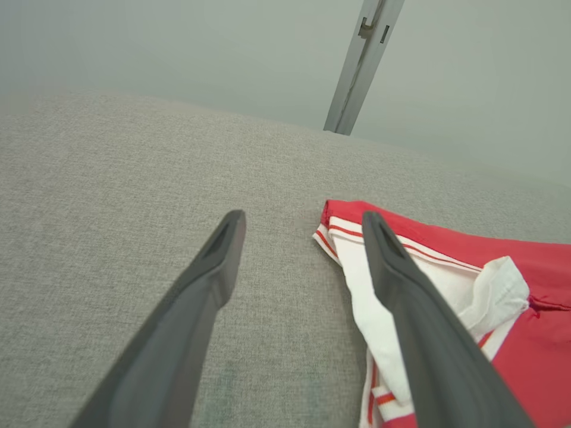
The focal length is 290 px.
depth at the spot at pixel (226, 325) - 17.9cm
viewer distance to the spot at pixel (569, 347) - 21.0cm
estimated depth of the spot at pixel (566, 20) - 57.7cm
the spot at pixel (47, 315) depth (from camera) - 16.2cm
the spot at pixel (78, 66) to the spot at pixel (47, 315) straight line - 65.6cm
